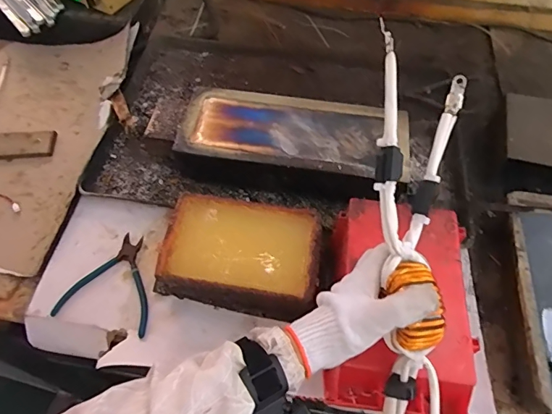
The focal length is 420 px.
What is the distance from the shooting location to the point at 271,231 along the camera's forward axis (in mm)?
574

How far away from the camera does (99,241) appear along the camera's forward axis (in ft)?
2.063

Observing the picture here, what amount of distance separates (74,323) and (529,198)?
25.65 inches

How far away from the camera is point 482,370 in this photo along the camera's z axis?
20.70 inches

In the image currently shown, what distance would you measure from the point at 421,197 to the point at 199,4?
80.0cm

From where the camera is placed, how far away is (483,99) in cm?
79.9

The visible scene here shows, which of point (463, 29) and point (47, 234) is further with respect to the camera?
point (463, 29)

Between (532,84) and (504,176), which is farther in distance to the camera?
(532,84)

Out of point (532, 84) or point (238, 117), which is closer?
point (238, 117)

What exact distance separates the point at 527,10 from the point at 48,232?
105.6 cm

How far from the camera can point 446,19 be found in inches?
37.60

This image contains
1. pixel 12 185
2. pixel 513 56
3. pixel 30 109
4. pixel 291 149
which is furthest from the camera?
pixel 513 56

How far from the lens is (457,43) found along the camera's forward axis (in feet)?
3.047

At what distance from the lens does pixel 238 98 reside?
686 millimetres

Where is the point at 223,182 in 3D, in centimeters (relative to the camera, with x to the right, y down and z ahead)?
(-8.4, -3.9, 67.9)

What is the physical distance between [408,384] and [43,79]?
0.845m

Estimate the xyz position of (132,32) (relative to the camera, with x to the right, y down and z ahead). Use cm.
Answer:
(-27.0, -32.9, 78.5)

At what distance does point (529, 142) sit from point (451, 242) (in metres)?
0.278

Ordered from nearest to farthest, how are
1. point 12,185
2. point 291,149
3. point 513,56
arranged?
point 291,149 < point 12,185 < point 513,56

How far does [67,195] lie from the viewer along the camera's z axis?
69.5 cm

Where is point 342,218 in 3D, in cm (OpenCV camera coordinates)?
(8.3, 1.5, 53.4)

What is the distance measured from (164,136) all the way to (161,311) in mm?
264

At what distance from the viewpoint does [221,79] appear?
0.839m
